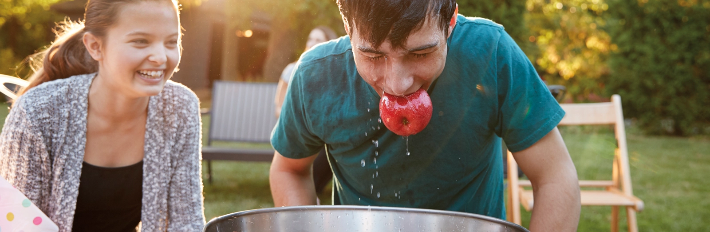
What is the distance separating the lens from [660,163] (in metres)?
7.69

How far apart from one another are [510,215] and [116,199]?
256 centimetres

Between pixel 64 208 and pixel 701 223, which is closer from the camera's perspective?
pixel 64 208

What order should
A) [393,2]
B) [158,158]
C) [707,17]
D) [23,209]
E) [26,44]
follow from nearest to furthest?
[393,2], [23,209], [158,158], [707,17], [26,44]

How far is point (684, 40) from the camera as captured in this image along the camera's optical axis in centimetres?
1053

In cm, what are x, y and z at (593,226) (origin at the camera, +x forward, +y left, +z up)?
(454, -199, -92)

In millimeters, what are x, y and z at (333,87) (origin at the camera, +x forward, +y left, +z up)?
(1531, 62, 79)

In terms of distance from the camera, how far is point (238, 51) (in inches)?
687

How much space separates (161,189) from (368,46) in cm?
129

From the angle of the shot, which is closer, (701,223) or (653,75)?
(701,223)

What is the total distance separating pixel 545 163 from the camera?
143cm

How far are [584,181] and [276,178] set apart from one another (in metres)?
3.03

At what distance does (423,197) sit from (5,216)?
3.57 feet

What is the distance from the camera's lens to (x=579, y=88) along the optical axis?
14414 mm

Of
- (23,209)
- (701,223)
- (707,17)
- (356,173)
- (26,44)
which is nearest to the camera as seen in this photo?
(23,209)

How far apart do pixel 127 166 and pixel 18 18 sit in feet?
55.0

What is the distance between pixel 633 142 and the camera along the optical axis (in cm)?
1016

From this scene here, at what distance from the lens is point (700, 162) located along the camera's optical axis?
777cm

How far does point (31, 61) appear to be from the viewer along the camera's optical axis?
239 centimetres

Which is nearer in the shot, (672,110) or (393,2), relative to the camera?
(393,2)

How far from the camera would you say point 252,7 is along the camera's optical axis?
381 inches

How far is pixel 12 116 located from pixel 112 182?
0.43 meters

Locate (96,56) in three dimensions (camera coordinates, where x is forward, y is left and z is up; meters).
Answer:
(1.99, 0.95, 0.22)
